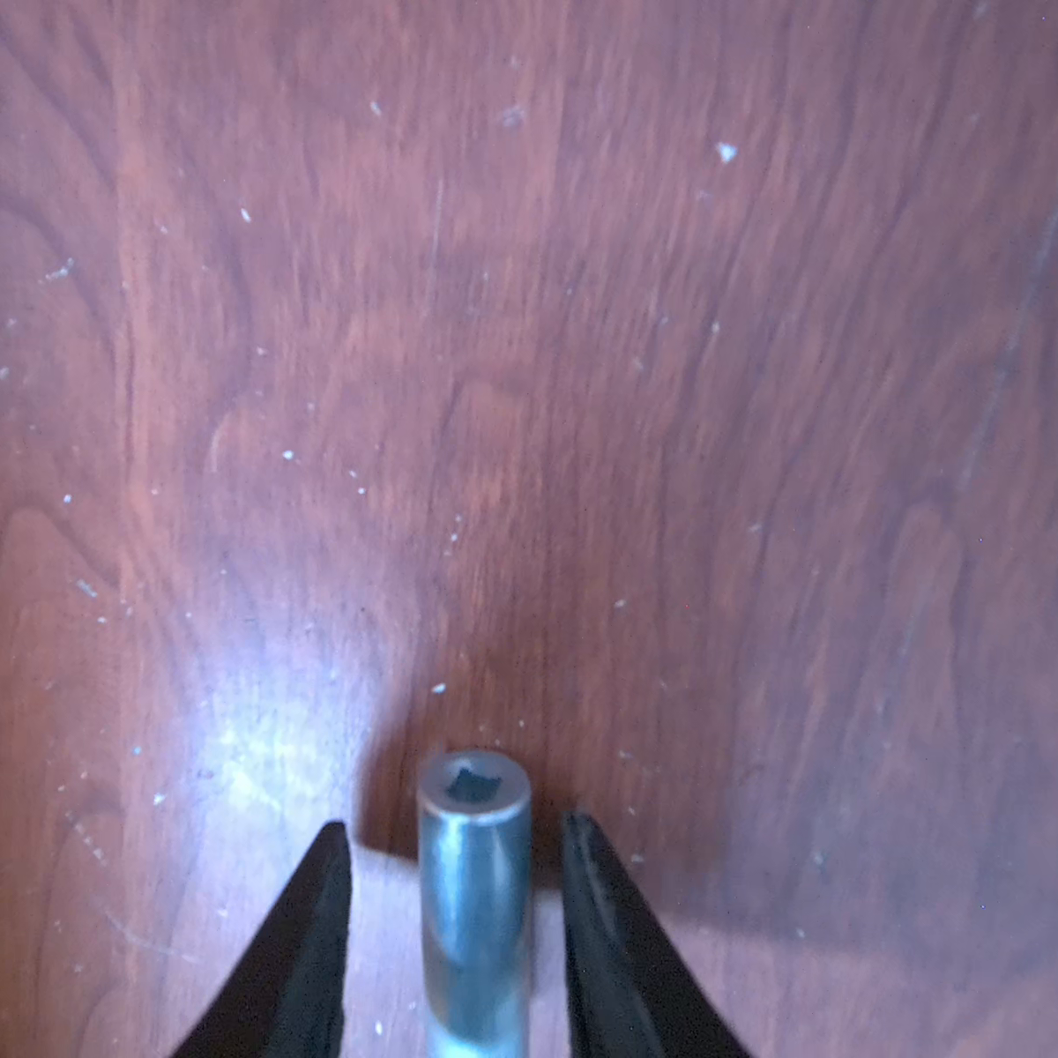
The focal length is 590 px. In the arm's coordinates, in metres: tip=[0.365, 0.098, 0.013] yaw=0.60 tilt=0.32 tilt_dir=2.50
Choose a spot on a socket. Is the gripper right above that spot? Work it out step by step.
Socket: at (476, 879)
Where the gripper would land: (474, 861)
Gap right in the picture ~ 0.002 m
Gap up in the picture ~ 0.006 m (as if seen from straight overhead; perspective puts the point's pixel below the landing spot)
Picture right, in the arm's axes = (cos(yaw), sin(yaw)) = (cos(0.60), sin(0.60)) = (0.825, 0.565)
Picture up, in the arm's axes = (-sin(yaw), cos(yaw)) = (-0.565, 0.825)
Move = gap right * picture right + gap up * picture up = 0.002 * (0.825, 0.565) + 0.006 * (-0.565, 0.825) = (-0.002, 0.006) m
New position = tip + move = (0.365, 0.098) + (-0.002, 0.006) = (0.363, 0.104) m
Distance to move = sqrt((-0.002)**2 + 0.006**2) = 0.006 m
Lined up (within 0.02 m)? 0.006 < 0.02, so yes
